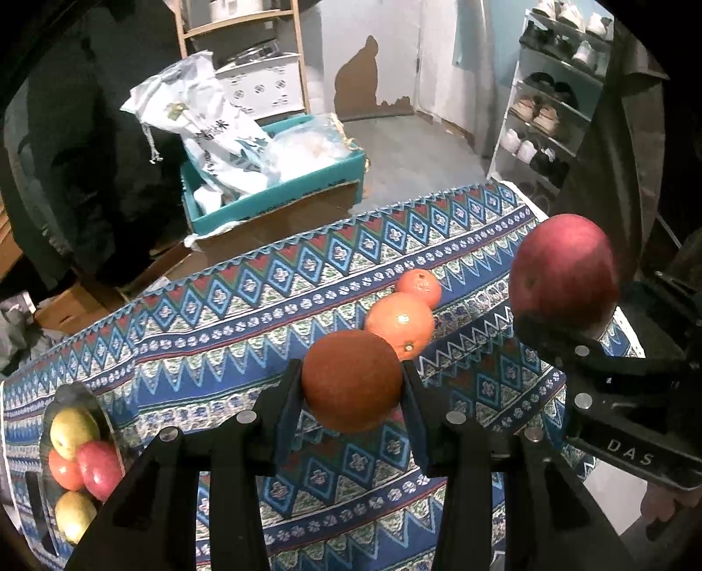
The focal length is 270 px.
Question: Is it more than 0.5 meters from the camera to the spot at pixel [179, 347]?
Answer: no

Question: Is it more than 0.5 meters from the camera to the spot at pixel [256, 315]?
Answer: no

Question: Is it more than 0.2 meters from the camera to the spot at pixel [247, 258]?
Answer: yes

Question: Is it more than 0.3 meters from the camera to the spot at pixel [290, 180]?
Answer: yes

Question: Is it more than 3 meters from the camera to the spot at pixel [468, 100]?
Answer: no

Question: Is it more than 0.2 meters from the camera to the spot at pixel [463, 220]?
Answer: yes

